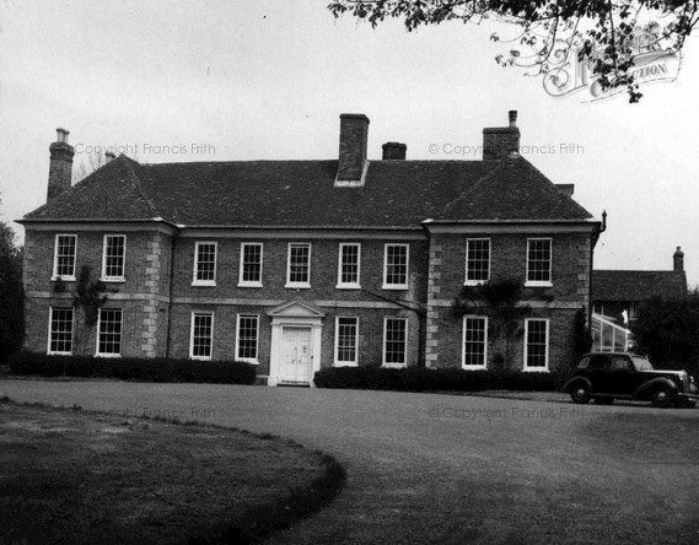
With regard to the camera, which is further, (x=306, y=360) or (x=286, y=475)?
(x=306, y=360)

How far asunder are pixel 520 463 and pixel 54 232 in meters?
26.6

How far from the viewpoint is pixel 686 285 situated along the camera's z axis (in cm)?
3857

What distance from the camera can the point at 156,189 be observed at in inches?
1446

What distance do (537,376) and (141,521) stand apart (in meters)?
23.5

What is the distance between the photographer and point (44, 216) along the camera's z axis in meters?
34.9

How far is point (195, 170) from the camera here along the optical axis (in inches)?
1479

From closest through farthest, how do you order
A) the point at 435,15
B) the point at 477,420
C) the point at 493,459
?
the point at 435,15, the point at 493,459, the point at 477,420

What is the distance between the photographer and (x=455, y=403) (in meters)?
23.9

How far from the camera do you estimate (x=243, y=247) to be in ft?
114

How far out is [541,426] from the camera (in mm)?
17688

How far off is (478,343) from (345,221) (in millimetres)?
6738

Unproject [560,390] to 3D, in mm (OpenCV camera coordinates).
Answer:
(6096, 3420, 26204)

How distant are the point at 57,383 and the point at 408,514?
21925 millimetres

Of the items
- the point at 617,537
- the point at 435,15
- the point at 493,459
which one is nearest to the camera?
the point at 617,537

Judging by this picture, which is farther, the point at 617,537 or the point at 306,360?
the point at 306,360

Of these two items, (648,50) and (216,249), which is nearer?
(648,50)

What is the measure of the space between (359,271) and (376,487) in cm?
2352

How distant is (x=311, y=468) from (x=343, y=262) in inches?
906

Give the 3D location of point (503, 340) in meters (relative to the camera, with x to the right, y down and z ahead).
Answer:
(5.35, 2.38, 31.64)

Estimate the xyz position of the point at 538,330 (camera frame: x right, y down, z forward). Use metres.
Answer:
(6.57, 2.03, 31.54)

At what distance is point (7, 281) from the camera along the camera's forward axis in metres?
36.9

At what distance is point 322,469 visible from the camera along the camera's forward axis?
437 inches
